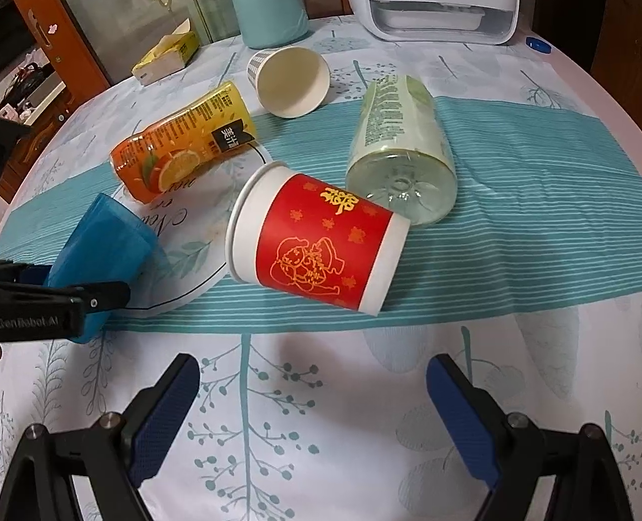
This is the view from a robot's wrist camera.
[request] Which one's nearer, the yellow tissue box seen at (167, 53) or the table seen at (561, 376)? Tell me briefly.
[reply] The table, I think.
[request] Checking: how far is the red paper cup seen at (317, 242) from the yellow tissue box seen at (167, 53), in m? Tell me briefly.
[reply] Best guess: 0.521 metres.
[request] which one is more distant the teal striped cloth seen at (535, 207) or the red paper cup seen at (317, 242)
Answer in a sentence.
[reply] The teal striped cloth is deeper.
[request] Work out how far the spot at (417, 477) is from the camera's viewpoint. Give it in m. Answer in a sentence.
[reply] The depth is 0.119 metres.
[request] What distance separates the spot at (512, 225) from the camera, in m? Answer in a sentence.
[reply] That's 0.179 metres.
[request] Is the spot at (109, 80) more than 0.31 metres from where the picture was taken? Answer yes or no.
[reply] Yes
